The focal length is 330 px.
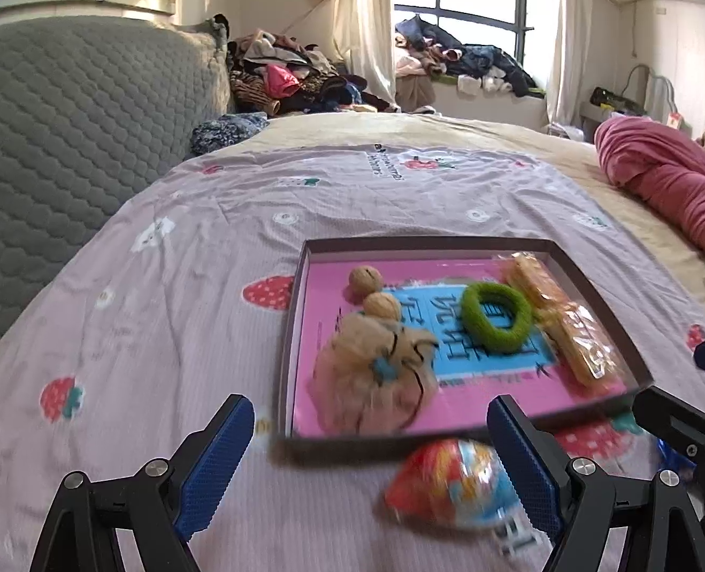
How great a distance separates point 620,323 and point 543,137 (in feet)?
4.22

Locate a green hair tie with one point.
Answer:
[494, 316]

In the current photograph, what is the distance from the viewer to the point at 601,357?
0.679ft

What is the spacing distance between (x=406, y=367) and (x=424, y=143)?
814mm

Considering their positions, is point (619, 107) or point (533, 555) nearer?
point (533, 555)

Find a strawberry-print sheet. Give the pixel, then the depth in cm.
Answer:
(165, 316), 30.0 cm

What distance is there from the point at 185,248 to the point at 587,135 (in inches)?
126.33

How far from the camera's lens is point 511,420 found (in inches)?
3.53

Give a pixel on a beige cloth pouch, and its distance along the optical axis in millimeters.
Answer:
(373, 375), 212 millimeters

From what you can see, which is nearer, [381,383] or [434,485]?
[434,485]

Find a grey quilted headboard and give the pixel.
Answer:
(57, 129)

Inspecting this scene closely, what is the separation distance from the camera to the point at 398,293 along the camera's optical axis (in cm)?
32.4

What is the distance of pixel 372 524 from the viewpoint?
157 mm

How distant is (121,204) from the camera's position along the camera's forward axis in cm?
62.4

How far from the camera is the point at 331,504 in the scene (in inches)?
6.66

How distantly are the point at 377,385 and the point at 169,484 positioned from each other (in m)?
0.16

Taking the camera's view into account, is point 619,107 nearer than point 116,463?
No

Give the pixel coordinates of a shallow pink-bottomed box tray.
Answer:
(292,316)

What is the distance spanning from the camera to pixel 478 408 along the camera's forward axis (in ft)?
0.71

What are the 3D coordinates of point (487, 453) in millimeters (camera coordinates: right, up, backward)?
(73, -91, -152)

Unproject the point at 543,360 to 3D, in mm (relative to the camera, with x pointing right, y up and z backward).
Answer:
(166, -63, -247)

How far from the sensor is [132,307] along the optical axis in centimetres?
31.0
